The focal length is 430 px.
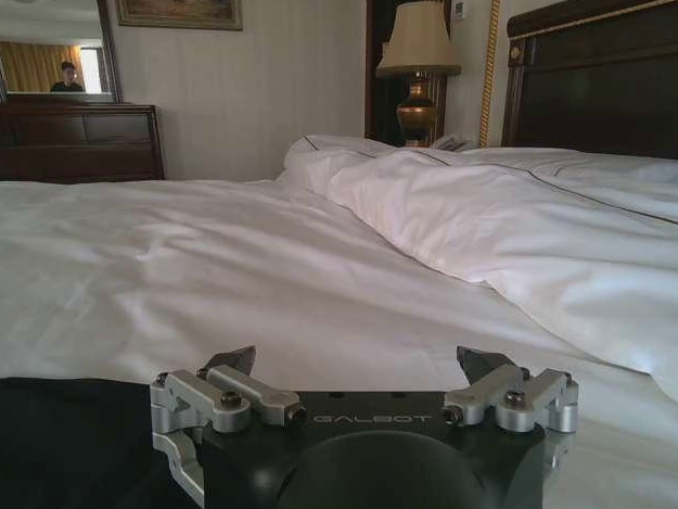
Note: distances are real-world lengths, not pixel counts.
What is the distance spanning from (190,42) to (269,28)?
571mm

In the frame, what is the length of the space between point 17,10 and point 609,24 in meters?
3.145

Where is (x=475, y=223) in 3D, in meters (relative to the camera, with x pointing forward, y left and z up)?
(0.481, -0.154, 0.035)

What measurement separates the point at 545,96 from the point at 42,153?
264.7 centimetres

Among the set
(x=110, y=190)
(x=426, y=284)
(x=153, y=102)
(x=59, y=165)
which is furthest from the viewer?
(x=153, y=102)

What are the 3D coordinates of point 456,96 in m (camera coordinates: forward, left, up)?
(2.280, -0.628, 0.849)

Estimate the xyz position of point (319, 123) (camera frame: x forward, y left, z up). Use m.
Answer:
(3.384, 0.155, 1.042)

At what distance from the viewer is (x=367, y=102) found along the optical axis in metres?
3.370

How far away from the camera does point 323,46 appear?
3228 mm

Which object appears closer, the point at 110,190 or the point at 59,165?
the point at 110,190

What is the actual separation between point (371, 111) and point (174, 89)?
1.467 metres

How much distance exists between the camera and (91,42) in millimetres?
2722

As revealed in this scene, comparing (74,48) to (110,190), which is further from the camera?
(74,48)

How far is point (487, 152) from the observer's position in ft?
4.950

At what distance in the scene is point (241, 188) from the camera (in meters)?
1.166

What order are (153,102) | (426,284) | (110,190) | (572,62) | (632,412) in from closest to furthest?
(632,412), (426,284), (110,190), (572,62), (153,102)

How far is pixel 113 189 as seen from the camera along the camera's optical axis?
1.094 metres

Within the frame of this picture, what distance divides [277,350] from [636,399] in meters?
0.275

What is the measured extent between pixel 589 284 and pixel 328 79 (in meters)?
3.285

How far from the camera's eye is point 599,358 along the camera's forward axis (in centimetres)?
33.7

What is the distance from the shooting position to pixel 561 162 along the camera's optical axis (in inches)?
49.14

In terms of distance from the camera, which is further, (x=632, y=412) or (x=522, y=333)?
(x=522, y=333)

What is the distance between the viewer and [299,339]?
0.384 metres
